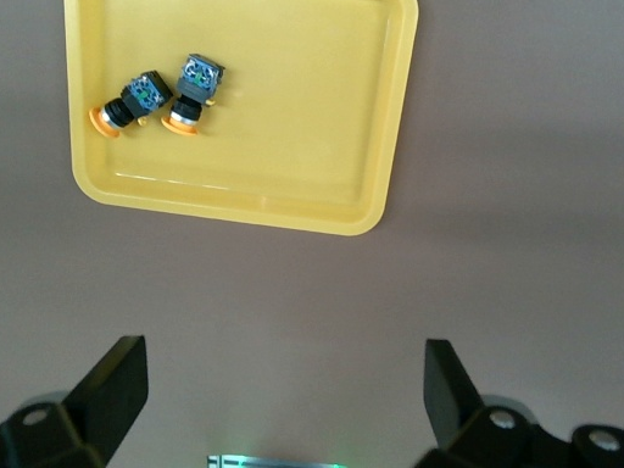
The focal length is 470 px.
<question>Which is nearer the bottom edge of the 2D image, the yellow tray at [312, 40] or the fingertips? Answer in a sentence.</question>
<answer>The fingertips are nearer the bottom of the 2D image than the yellow tray at [312, 40].</answer>
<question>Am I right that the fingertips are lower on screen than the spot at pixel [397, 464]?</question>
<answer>No.</answer>
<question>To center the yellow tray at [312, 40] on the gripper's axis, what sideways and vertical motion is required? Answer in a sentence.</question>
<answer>It's 0.2 inches to the right and 6.3 inches up.</answer>
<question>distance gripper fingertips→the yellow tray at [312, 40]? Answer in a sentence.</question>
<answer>I'd put it at 14.4 inches.</answer>
